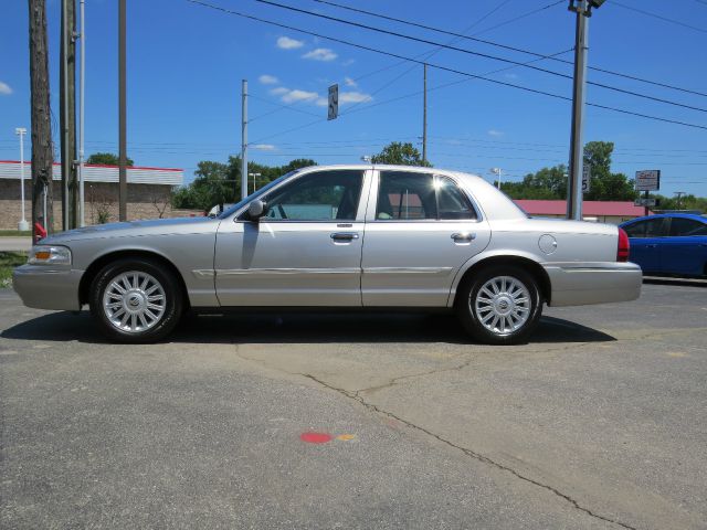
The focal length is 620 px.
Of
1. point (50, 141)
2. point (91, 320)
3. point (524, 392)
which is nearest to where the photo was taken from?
point (524, 392)

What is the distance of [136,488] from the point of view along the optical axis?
2768 mm

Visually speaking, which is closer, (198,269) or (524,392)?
(524,392)

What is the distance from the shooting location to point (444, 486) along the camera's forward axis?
2.86 metres

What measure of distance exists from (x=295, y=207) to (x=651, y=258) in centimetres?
958

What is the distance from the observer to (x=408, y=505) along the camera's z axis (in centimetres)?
268

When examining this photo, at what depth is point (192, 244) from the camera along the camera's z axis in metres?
5.50

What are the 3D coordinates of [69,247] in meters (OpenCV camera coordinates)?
(-2.52, -0.15, 5.49)

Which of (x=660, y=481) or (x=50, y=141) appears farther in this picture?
(x=50, y=141)

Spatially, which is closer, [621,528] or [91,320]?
[621,528]

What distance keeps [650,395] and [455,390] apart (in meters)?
1.35

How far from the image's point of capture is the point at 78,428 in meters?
3.46

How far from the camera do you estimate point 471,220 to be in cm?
577

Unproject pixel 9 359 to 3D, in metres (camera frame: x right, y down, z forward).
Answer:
(-2.75, 0.76, 4.96)

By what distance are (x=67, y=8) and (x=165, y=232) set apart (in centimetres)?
1214

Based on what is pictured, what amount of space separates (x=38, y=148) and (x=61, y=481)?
498 inches

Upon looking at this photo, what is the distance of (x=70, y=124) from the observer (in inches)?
579

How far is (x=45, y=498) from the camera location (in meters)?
2.66

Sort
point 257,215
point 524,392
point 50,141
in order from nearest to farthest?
point 524,392, point 257,215, point 50,141

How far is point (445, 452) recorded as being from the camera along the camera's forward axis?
325cm

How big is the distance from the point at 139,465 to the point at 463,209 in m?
3.80

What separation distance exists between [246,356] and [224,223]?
1.23 meters

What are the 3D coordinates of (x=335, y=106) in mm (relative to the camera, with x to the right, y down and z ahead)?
(-692, -6018, 23562)
